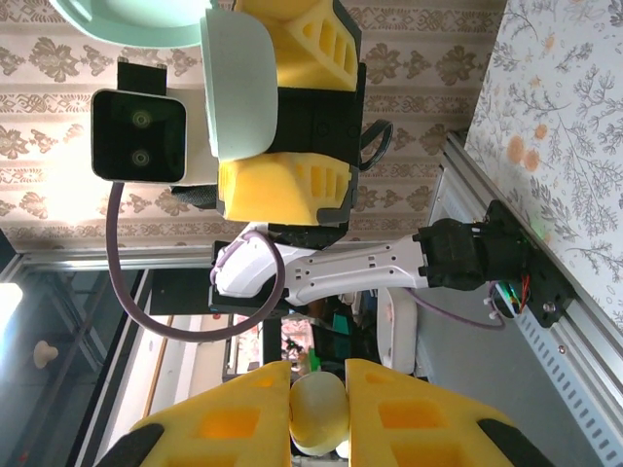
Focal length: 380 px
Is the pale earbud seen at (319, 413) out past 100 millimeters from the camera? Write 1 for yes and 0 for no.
0
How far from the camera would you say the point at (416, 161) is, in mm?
787 millimeters
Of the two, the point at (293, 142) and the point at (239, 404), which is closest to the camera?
the point at (239, 404)
